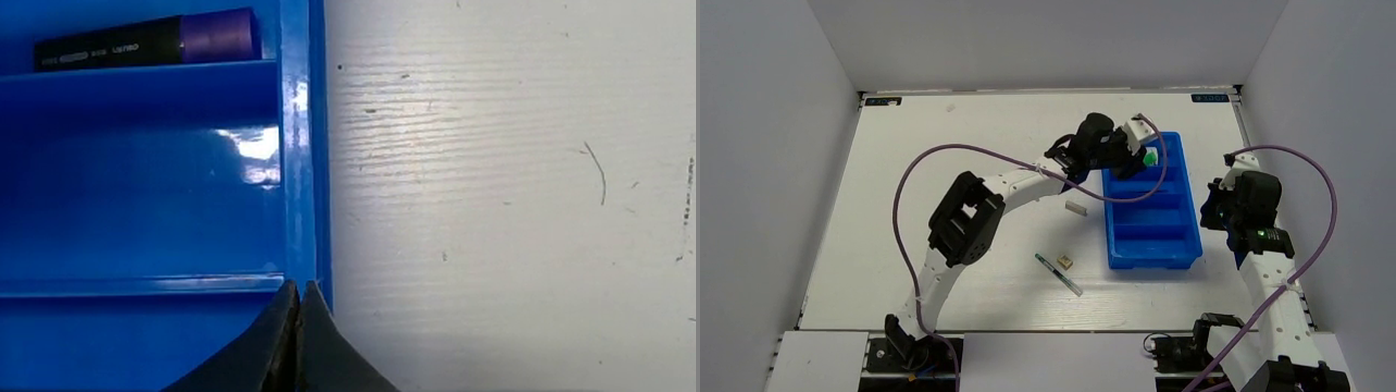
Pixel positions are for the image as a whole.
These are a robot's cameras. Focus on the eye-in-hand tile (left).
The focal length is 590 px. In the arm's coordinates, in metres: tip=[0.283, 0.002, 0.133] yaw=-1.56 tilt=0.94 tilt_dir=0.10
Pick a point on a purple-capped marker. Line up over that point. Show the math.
Purple-capped marker: pixel (145, 42)
Going straight down, the gripper lands at: (343, 278)
Gap right in the picture ≈ -0.087 m
Gap up in the picture ≈ 0.103 m
Picture right, in the arm's axes = (cos(yaw), sin(yaw)) = (cos(-1.56), sin(-1.56)) = (0.011, -1.000)
Picture up, in the arm's axes = (-sin(yaw), cos(yaw)) = (1.000, 0.011)
Move = gap right × picture right + gap up × picture up = -0.087 × (0.011, -1.000) + 0.103 × (1.000, 0.011) = (0.102, 0.088) m
New position = tip + move = (0.283, 0.002) + (0.102, 0.088) = (0.385, 0.090) m
Length of the move = √(0.102² + 0.088²) = 0.135 m
Lined up before the move (within 0.02 m)? 0.135 ≥ 0.02, so no
